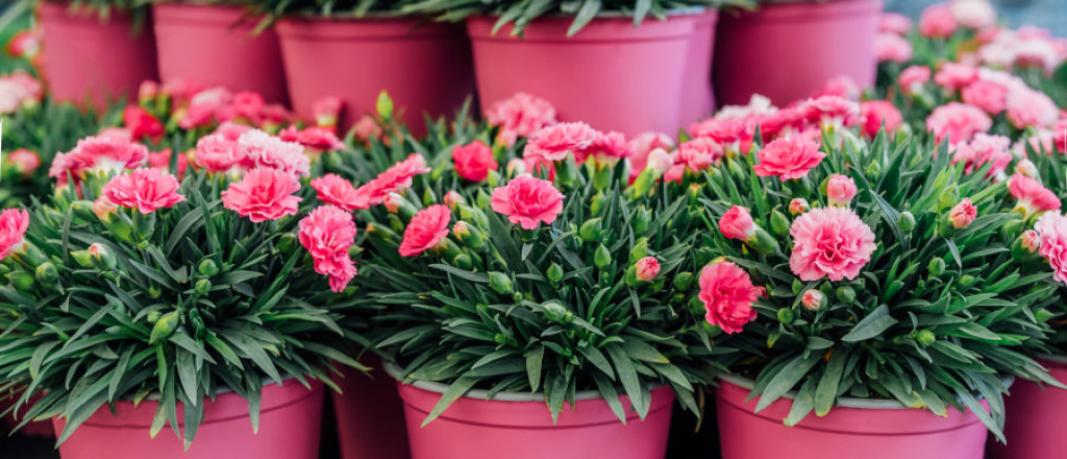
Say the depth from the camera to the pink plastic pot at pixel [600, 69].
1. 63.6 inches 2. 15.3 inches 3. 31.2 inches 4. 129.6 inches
3. 31.2 inches
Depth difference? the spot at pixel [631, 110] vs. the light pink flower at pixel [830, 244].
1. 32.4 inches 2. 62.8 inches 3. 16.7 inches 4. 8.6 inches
4. 8.6 inches
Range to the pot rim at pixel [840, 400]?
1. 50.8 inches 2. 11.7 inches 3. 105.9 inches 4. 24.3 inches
4. 24.3 inches
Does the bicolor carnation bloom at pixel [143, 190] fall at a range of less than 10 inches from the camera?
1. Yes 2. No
2. No
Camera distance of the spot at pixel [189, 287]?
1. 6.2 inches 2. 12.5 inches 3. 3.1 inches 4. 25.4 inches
4. 25.4 inches
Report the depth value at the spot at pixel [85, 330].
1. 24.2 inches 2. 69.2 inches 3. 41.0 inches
1. 24.2 inches
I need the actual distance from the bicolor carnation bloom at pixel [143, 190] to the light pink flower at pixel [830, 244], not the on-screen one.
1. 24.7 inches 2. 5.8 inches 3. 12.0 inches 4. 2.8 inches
3. 12.0 inches
